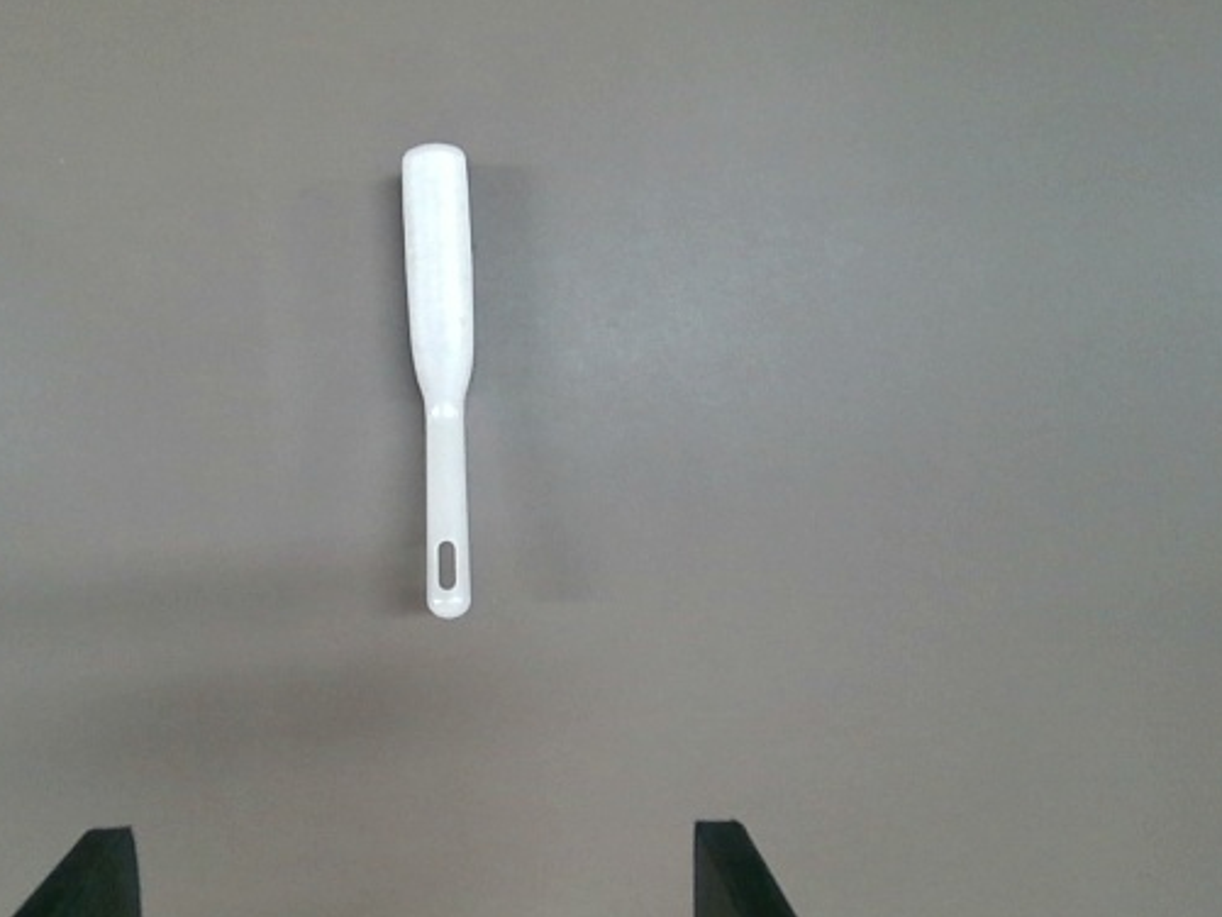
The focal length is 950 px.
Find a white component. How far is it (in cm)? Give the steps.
Location: (437, 237)
Endpoints: (433, 144), (453, 615)
Apparent size = √((453 - 433)² + (615 - 144)²) = 471 px
Real size ≈ 27.1 cm
Distance from the camera = focal length · real size / apparent size = 950 · 27.1 / 471 = 54.7 cm
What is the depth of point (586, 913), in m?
0.638
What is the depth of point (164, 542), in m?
0.617
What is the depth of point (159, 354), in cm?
60.7
